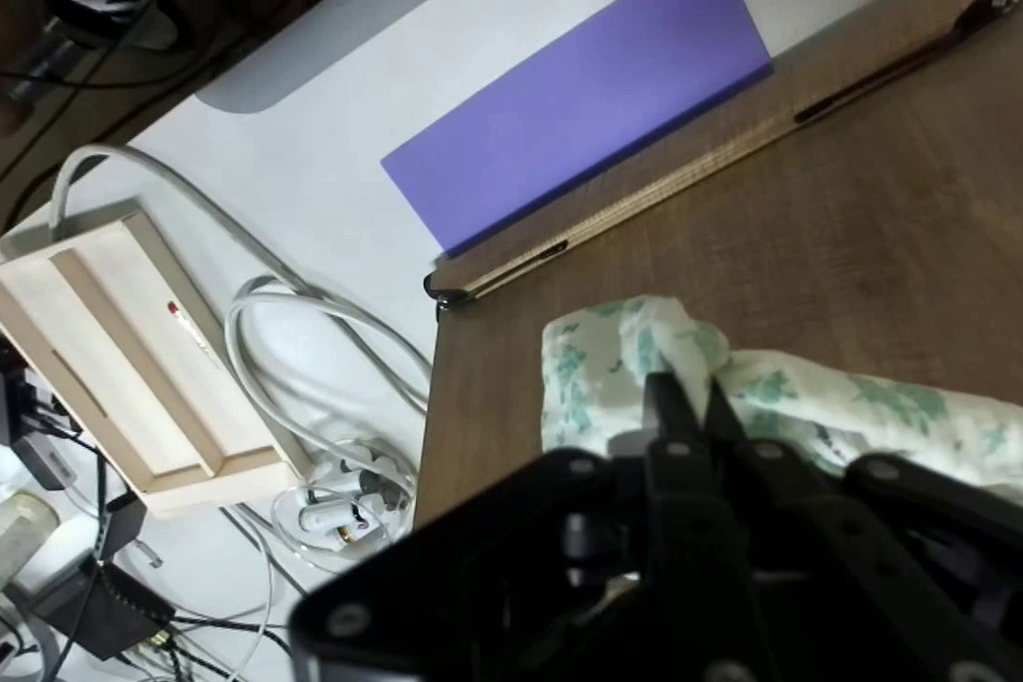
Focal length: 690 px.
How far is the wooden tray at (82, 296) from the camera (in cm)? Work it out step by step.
True span ≈ 28.7 cm
Opposite edges: (54, 245), (226, 503)
Apparent span = √((226 - 54)² + (503 - 245)²) = 310 px
Distance from the camera = focal length · true span / apparent span = 690 · 28.7 / 310 = 63.9 cm
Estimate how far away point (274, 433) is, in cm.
64.7
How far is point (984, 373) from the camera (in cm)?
26.1
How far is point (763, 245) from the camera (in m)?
0.360
